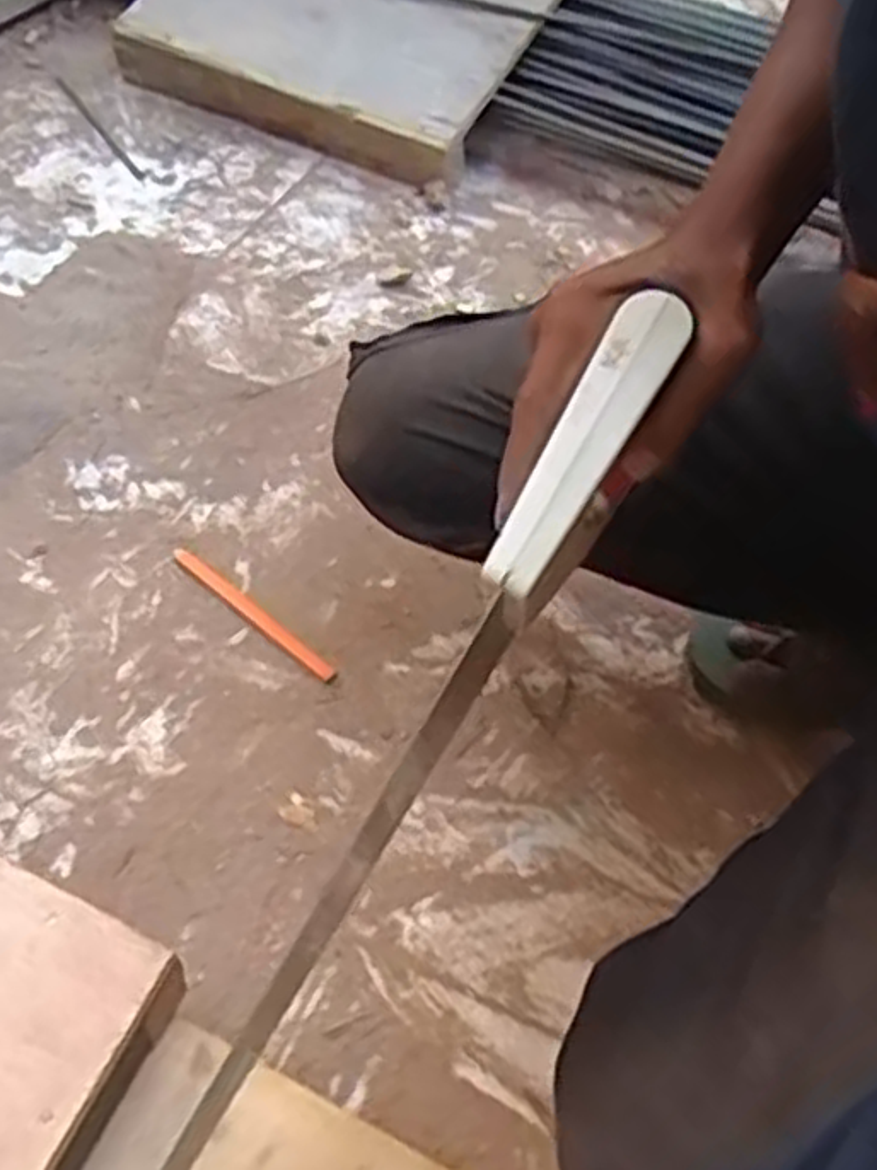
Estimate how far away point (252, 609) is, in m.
0.768
